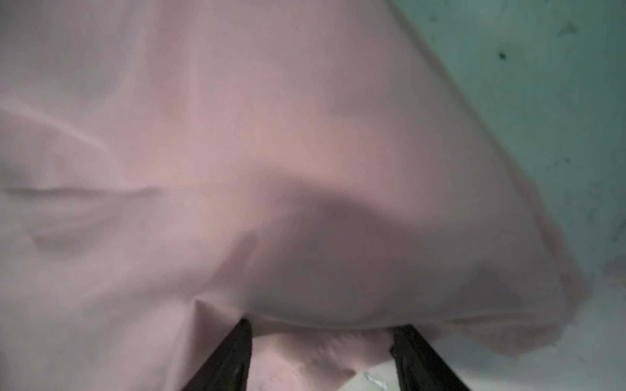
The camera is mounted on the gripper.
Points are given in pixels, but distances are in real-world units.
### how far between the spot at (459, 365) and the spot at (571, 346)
Approx. 0.041 metres

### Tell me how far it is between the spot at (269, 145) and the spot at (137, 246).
Approx. 0.074 metres

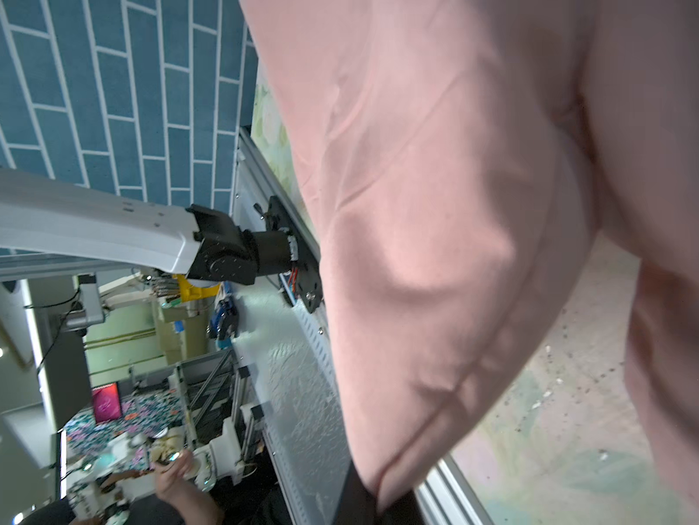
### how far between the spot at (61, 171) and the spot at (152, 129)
Approx. 0.152 metres

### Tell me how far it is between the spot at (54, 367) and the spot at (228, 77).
Approx. 0.714 metres

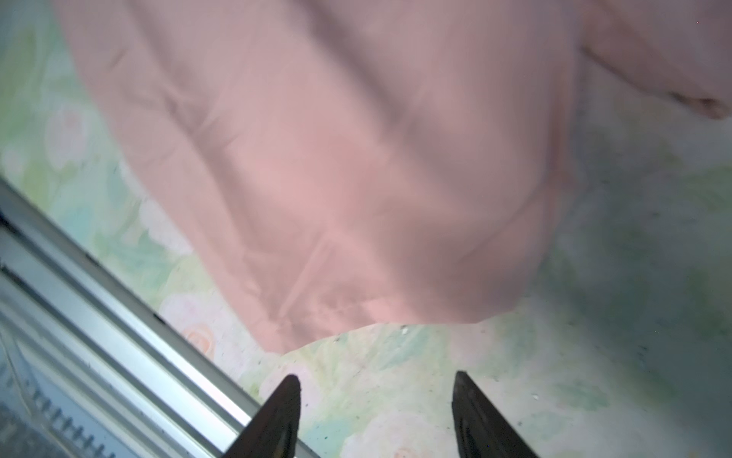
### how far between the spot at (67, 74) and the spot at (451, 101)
Approx. 0.271 metres

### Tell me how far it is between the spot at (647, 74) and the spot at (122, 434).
Approx. 0.460 metres

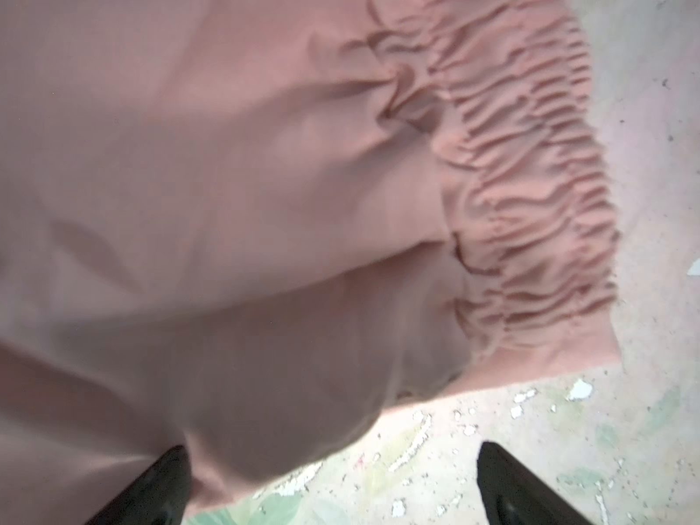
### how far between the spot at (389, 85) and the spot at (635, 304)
Approx. 0.198 metres

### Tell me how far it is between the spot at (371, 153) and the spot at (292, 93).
Approx. 0.031 metres

